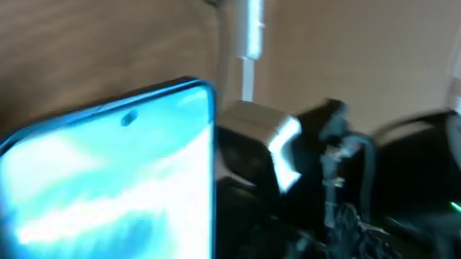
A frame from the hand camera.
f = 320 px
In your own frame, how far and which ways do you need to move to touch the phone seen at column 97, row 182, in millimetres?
23 millimeters to the left, 18 millimeters up and 2 millimeters back.
